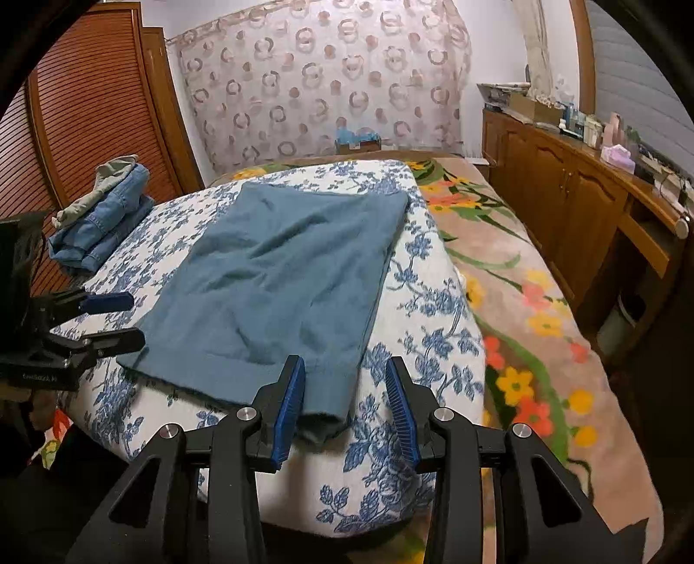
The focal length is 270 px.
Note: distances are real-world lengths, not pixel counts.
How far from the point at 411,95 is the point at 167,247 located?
2141 millimetres

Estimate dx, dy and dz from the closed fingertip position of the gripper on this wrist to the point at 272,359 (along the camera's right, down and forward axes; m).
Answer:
(-0.042, -0.003, 0.025)

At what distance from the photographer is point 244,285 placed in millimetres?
211

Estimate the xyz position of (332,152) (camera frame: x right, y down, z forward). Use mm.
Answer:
(-90, -1225, 2061)

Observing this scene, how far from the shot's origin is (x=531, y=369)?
0.380 meters

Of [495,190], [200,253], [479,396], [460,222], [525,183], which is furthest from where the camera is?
[495,190]

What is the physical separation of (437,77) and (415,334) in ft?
7.489

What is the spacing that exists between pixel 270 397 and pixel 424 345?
9.3 centimetres

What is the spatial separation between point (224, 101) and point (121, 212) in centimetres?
205.8

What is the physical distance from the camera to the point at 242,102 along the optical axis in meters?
1.748

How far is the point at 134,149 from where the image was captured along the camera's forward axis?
2.988 feet

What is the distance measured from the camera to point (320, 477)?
0.355 feet

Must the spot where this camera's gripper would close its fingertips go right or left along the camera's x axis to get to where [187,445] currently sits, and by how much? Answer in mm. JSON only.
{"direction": "left", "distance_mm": 49}

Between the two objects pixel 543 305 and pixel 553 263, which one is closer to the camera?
pixel 543 305

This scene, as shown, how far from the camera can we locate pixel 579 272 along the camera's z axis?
3.078ft

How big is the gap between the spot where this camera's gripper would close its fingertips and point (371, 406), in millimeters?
21

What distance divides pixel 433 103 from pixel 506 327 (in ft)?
6.629

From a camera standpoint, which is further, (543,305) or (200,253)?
(543,305)

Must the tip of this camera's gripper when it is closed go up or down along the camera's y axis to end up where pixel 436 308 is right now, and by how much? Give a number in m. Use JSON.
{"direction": "up", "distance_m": 0.031}

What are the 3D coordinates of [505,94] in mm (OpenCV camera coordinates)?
(1158, -1465, 1296)

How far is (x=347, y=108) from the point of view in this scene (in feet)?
5.879

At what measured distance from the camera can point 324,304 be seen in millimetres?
180

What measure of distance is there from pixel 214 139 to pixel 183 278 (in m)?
2.475

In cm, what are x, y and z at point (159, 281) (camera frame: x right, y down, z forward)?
(-21.3, -2.2, 27.2)

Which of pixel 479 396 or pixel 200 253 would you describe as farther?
pixel 200 253

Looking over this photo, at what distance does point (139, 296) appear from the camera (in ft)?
0.847

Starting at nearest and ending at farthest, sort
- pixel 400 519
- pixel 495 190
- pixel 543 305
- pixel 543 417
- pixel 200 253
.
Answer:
pixel 400 519
pixel 200 253
pixel 543 417
pixel 543 305
pixel 495 190
